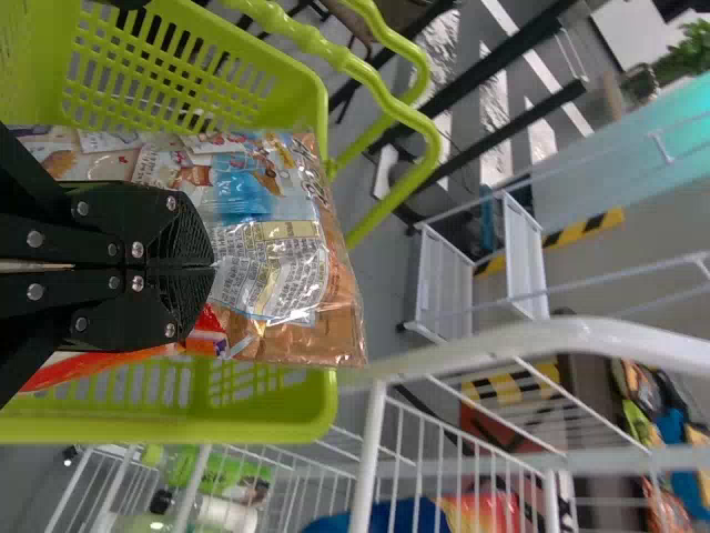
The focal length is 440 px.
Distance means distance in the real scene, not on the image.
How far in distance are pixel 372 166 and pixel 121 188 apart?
2016mm

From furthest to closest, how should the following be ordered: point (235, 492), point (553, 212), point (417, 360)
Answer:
point (553, 212) → point (235, 492) → point (417, 360)

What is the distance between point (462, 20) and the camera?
3.669m

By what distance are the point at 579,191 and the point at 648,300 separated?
2.238 feet

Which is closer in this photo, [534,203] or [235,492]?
[235,492]

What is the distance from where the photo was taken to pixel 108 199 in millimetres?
116

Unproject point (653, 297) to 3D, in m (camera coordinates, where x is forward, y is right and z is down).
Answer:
(1.450, 0.984, 0.111)

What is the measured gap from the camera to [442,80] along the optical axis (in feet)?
9.694

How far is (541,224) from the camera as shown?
205.3 centimetres

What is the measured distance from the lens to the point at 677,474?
1.097 meters

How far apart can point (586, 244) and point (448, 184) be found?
90.6 cm

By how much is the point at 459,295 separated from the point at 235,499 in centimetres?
152.2

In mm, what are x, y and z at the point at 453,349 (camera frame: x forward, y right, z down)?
(286, 61, 56)

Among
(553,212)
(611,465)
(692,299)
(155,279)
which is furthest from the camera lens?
(553,212)

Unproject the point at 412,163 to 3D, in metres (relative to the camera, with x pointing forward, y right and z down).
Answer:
(2.282, 0.272, -0.523)

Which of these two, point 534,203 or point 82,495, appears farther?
point 534,203

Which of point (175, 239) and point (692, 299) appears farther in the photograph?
point (692, 299)

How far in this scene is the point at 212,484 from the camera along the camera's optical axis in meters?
0.679

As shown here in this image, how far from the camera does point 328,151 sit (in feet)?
6.231

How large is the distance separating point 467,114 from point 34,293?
3.214 metres

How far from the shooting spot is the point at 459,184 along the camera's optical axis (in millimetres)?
2597

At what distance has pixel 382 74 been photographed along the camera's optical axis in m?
2.414

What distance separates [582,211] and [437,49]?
1.819 metres
